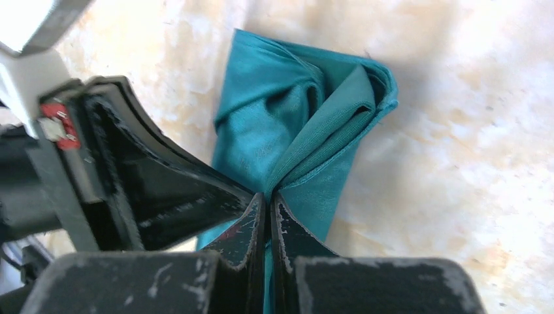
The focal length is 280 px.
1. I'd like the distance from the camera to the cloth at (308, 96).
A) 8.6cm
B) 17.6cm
B
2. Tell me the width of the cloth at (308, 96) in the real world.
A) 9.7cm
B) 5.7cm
A
